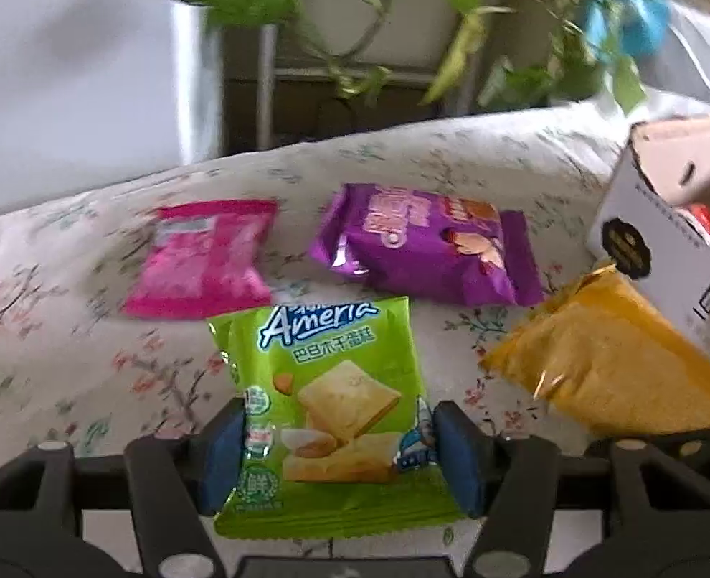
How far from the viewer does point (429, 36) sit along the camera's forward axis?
22.96 inches

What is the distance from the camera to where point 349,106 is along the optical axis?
79.3 cm

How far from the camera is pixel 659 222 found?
253mm

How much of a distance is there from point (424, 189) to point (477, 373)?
0.148 metres

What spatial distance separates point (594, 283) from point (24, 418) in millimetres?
235

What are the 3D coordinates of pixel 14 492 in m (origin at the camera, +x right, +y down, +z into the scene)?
(-0.057, 0.034, 0.072)

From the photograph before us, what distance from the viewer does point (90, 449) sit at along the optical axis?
0.619 feet

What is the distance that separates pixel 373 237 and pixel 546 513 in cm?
18.7

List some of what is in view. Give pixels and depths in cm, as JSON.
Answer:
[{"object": "green Ameria cracker packet", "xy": [328, 376], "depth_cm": 14.9}, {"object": "pink packet", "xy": [204, 268], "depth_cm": 25.0}, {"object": "purple packet", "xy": [430, 254], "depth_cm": 24.9}]

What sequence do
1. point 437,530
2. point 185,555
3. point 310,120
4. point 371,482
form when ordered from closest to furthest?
point 185,555 → point 371,482 → point 437,530 → point 310,120

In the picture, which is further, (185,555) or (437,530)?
(437,530)

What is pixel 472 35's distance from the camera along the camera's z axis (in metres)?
0.306

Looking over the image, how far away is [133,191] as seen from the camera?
1.044ft

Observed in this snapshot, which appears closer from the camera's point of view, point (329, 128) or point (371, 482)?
point (371, 482)

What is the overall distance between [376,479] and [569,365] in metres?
0.075

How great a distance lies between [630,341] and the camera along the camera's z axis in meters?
0.158

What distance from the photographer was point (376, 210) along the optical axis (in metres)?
0.268

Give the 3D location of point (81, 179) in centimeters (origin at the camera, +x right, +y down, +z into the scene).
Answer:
(-18.7, -7.5, 32.8)
